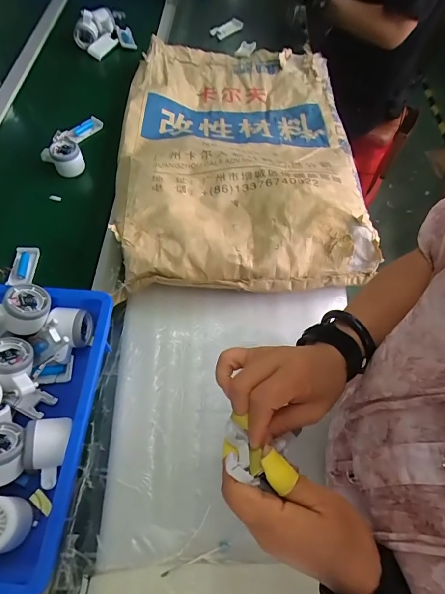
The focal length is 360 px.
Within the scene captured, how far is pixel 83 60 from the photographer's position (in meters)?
1.13

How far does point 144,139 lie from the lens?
0.75m

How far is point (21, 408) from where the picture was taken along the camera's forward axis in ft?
1.64

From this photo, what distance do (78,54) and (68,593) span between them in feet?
4.34

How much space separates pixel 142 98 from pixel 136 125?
0.309 feet

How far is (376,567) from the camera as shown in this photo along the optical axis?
24.9 centimetres

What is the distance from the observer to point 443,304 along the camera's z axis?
26.4cm

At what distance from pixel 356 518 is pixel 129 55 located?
3.882ft

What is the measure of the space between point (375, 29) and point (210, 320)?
33.40 inches

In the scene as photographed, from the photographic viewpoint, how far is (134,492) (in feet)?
1.56

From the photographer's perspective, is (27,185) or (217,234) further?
(27,185)

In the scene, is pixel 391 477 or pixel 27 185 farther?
pixel 27 185

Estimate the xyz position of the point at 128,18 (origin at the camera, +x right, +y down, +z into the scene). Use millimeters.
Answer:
(-265, -788, 1027)

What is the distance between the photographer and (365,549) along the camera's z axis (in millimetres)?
249

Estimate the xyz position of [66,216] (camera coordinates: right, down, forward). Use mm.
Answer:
(-307, -158, 712)

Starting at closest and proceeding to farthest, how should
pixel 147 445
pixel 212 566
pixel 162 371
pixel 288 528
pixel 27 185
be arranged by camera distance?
pixel 288 528, pixel 212 566, pixel 147 445, pixel 162 371, pixel 27 185

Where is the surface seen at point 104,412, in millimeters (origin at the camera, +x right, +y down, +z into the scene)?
(-172, 169, 531)

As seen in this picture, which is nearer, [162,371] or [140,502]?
[140,502]

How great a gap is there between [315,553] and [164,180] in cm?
57.5

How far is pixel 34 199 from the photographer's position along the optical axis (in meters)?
0.70

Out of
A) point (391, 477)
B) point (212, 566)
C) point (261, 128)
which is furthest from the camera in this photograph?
point (261, 128)

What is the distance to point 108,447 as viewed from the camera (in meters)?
0.51

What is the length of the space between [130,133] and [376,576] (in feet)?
2.63
